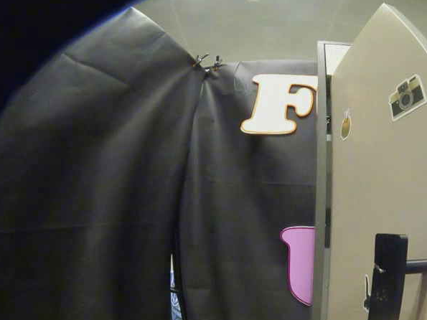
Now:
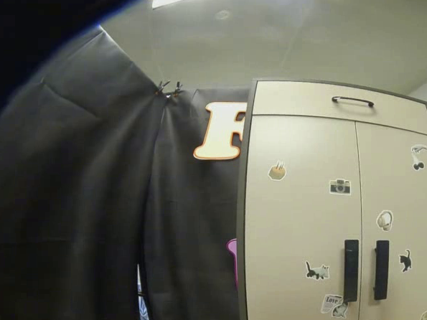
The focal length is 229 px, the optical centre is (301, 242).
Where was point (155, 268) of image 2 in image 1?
[191, 260]
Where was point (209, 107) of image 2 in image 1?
[256, 79]
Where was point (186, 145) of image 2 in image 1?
[231, 119]
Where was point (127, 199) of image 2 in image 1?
[159, 178]
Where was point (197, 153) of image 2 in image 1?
[245, 126]
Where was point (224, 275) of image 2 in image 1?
[275, 269]
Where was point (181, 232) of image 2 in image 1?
[226, 217]
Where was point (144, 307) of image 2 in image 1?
[177, 304]
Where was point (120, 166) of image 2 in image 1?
[152, 138]
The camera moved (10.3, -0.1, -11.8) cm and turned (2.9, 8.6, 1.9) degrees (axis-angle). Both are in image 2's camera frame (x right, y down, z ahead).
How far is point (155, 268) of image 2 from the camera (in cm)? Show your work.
In image 1: (191, 260)
Lens distortion: too large to triangulate
Depth ~ 72.1 cm
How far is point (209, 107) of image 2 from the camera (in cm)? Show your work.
In image 1: (256, 79)
Lens distortion: too large to triangulate
Depth ~ 75.1 cm
